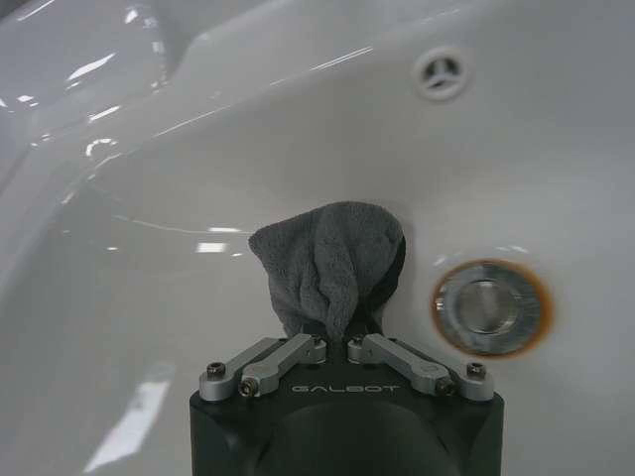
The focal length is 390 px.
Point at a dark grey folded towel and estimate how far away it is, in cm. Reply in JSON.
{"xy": [332, 266], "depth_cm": 20.2}
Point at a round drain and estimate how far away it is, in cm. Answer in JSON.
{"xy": [488, 306], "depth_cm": 22.7}
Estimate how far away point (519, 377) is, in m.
0.209
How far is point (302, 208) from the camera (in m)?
0.269
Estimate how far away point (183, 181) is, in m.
0.274
